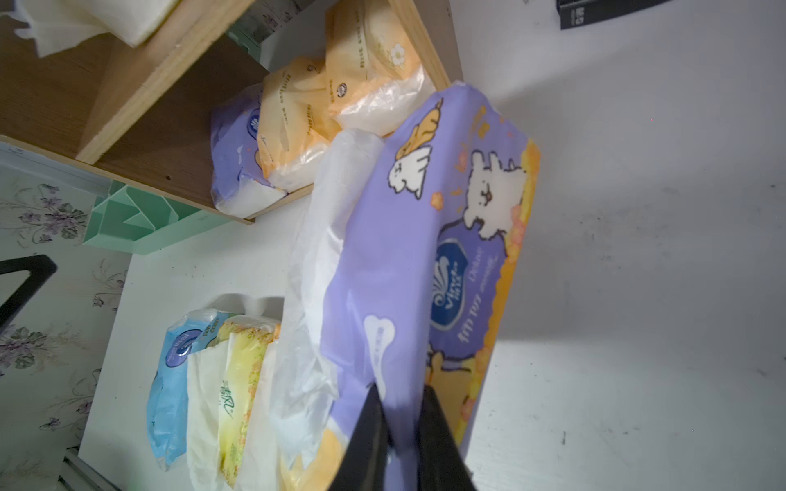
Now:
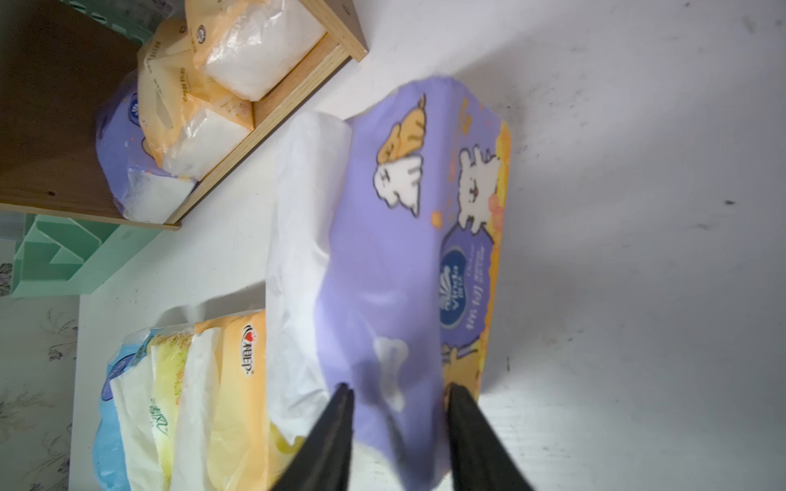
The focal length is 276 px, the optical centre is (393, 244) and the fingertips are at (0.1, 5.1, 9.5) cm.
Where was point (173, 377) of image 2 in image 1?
[249, 367]
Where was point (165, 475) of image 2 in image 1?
[220, 451]
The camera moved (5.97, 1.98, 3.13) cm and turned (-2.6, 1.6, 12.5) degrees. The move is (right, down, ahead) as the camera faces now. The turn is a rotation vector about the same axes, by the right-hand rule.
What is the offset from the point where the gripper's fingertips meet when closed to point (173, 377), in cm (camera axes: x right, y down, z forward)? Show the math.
In image 1: (249, 367)
Lens distortion: small
With the camera's turn undone = (249, 367) rotated by (2.6, -1.6, -12.5) degrees = (271, 382)
Shift in x = 271 - 173 = 98 px
Pixels from centre = 271 - 393 = -122 px
Depth = (focal length * move right - pixels from centre * move ahead) / shift = (276 * 5.97 - (-122) * 3.13) / 98 = (1647.72 - (-381.86)) / 98 = 2029.58 / 98 = 20.7 cm
Right of the camera ~ -16.5 cm
Down from the camera ~ 9.3 cm
Offset = (right, down, depth) - fingertips = (-16.5, 9.3, 20.7) - (0.1, 5.1, 9.5) = (-16.6, 4.2, 11.2) cm
Between the fingers? no
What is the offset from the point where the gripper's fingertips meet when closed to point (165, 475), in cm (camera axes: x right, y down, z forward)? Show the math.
In image 1: (220, 451)
Lens distortion: small
With the camera's turn undone = (220, 451) rotated by (2.6, -1.6, -12.5) degrees = (262, 467)
Shift in x = 262 - 165 = 97 px
Pixels from centre = 262 - 393 = -131 px
Depth = (focal length * move right - pixels from centre * move ahead) / shift = (276 * 5.97 - (-131) * 3.13) / 97 = (1647.72 - (-410.03)) / 97 = 2057.75 / 97 = 21.2 cm
Right of the camera ~ -17.6 cm
Down from the camera ~ 16.6 cm
Offset = (right, down, depth) - fingertips = (-17.6, 16.6, 21.2) - (0.1, 5.1, 9.5) = (-17.7, 11.5, 11.7) cm
Between the fingers? no
